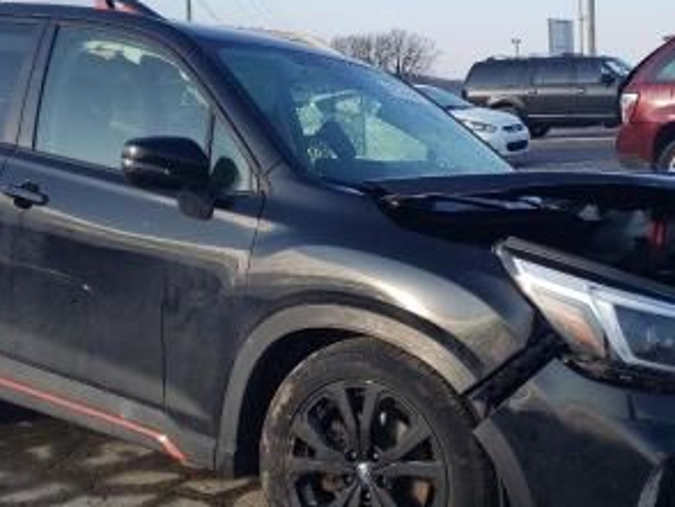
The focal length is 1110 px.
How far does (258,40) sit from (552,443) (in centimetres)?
216

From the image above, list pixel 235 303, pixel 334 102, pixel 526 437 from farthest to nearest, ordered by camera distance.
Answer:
pixel 334 102 > pixel 235 303 > pixel 526 437

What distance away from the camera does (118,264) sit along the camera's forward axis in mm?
3660

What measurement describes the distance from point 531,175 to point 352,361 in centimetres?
76

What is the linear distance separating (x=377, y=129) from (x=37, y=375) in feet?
5.03

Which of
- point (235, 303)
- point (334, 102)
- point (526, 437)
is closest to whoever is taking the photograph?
point (526, 437)

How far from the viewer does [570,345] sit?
2882 millimetres

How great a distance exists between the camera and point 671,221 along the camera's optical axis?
3.36 m

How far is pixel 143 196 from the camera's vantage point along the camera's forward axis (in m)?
3.67

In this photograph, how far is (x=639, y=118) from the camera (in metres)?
11.8

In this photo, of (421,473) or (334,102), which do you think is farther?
(334,102)

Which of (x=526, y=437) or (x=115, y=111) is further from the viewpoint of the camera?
(x=115, y=111)

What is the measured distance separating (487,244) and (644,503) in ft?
2.58

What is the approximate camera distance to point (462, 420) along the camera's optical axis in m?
2.96

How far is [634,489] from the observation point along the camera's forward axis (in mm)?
2756

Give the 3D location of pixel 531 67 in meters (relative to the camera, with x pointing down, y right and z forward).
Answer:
(-4.24, 4.40, 25.73)

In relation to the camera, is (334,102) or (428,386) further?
(334,102)

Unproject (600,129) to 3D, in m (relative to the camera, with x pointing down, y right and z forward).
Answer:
(-3.18, 6.72, 29.07)

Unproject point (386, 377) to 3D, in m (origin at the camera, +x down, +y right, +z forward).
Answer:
(0.34, 0.13, 3.07)

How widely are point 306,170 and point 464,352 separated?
2.84 ft

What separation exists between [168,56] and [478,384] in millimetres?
1685

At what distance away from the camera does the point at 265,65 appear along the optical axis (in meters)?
4.05

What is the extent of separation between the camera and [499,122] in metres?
19.2
